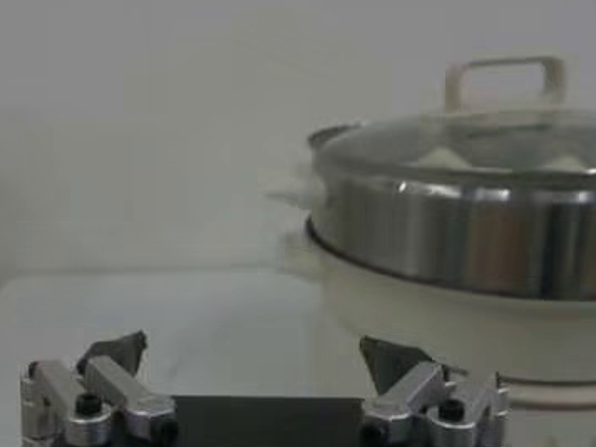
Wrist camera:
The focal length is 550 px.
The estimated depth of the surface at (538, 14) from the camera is 72.4 cm.
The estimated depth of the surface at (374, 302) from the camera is 38.2 cm.
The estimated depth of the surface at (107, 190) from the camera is 73.1 cm.
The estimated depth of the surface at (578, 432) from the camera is 35.4 cm.
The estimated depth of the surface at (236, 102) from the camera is 71.6 cm.
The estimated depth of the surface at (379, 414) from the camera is 16.1 cm.
